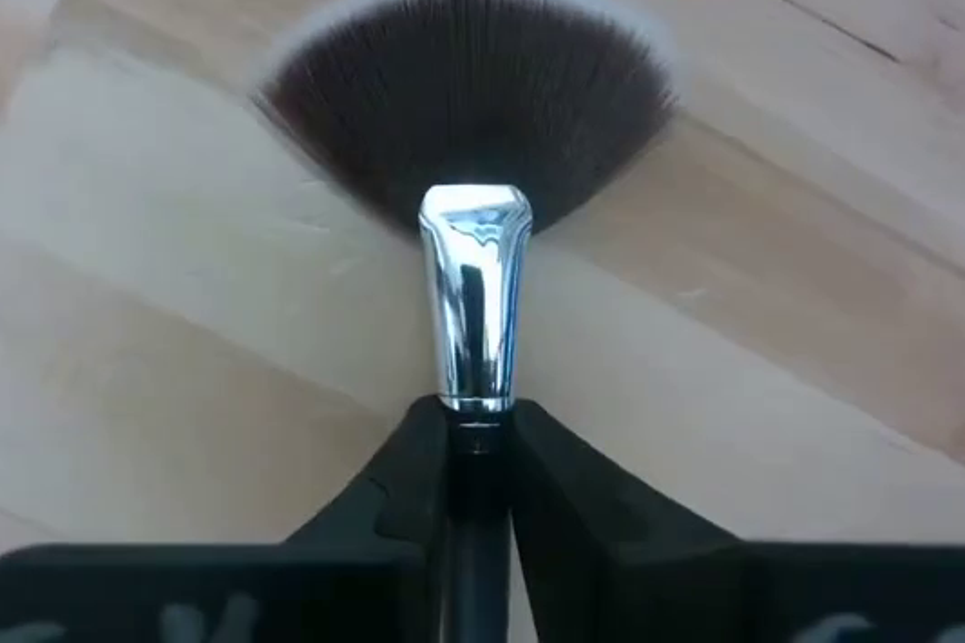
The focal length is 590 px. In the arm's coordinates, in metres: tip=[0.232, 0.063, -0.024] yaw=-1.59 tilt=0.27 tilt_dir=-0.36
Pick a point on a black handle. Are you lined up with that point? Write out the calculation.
Black handle: at (468, 426)
Going straight down, the gripper lands at: (475, 419)
Gap right in the picture ≈ -0.004 m
Gap up in the picture ≈ 0.004 m
Picture right, in the arm's axes = (cos(yaw), sin(yaw)) = (cos(-1.59), sin(-1.59)) = (-0.019, -1.000)
Picture up, in the arm's axes = (-sin(yaw), cos(yaw)) = (1.000, -0.019)
Move = gap right · picture right + gap up · picture up = -0.004 · (-0.019, -1.000) + 0.004 · (1.000, -0.019) = (0.004, 0.004) m
New position = tip + move = (0.232, 0.063) + (0.004, 0.004) = (0.236, 0.067) m
Distance to move = √(0.004² + 0.004²) = 0.006 m
Lined up (within 0.02 m)? 0.006 < 0.02, so yes
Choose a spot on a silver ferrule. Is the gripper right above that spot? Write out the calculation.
Silver ferrule: at (473, 301)
Going straight down, the gripper lands at: (475, 419)
Gap right in the picture ≈ -0.003 m
Gap up in the picture ≈ 0.023 m
Picture right, in the arm's axes = (cos(yaw), sin(yaw)) = (cos(-1.59), sin(-1.59)) = (-0.019, -1.000)
Picture up, in the arm's axes = (-sin(yaw), cos(yaw)) = (1.000, -0.019)
Move = gap right · picture right + gap up · picture up = -0.003 · (-0.019, -1.000) + 0.023 · (1.000, -0.019) = (0.023, 0.003) m
New position = tip + move = (0.232, 0.063) + (0.023, 0.003) = (0.255, 0.066) m
Distance to move = √(0.023² + 0.003²) = 0.023 m
Lined up (within 0.02 m)? 0.023 ≥ 0.02, so no
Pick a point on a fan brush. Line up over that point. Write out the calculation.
Fan brush: at (469, 100)
Going straight down, the gripper lands at: (475, 419)
Gap right in the picture ≈ -0.004 m
Gap up in the picture ≈ 0.055 m
Picture right, in the arm's axes = (cos(yaw), sin(yaw)) = (cos(-1.59), sin(-1.59)) = (-0.019, -1.000)
Picture up, in the arm's axes = (-sin(yaw), cos(yaw)) = (1.000, -0.019)
Move = gap right · picture right + gap up · picture up = -0.004 · (-0.019, -1.000) + 0.055 · (1.000, -0.019) = (0.055, 0.003) m
New position = tip + move = (0.232, 0.063) + (0.055, 0.003) = (0.287, 0.066) m
Distance to move = √(0.055² + 0.003²) = 0.055 m
Already lined up (within 0.02 m)? 0.055 ≥ 0.02, so no
